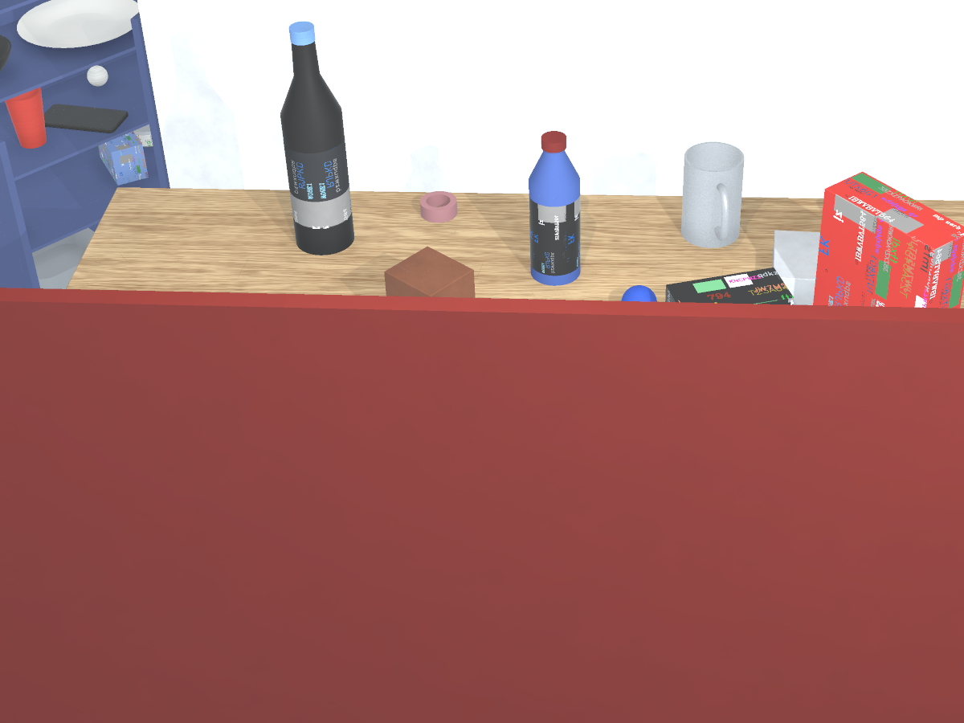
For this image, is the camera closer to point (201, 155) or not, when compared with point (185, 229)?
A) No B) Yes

A

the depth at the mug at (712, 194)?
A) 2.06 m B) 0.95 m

A

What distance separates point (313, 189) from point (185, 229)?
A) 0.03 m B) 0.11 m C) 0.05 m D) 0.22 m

D

